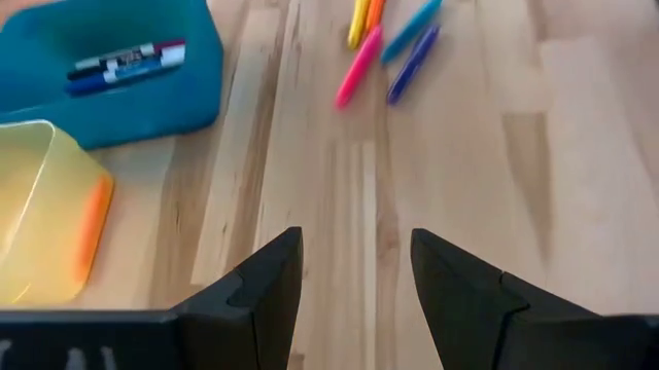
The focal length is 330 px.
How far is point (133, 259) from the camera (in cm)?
25.5
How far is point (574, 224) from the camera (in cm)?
21.3
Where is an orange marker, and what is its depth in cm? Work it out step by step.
Location: (92, 222)
Edges: (76, 282), (107, 176)
Size in the image = √((107 − 76)² + (282 − 176)²) = 110 px
True size ≈ 8.6 cm
Depth = focal length × true size ÷ size in the image = 330 × 8.6 ÷ 110 = 25.8 cm
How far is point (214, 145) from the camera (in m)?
0.287
